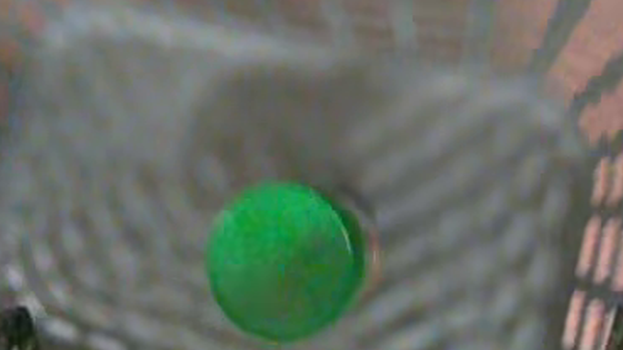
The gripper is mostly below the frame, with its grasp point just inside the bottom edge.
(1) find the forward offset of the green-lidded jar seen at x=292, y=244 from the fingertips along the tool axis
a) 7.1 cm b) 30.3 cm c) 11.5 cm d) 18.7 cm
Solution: c)
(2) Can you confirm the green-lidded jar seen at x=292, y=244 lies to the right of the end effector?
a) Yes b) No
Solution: b)
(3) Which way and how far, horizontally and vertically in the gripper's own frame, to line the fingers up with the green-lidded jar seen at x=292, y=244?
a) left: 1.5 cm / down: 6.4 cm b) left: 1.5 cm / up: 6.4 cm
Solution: a)
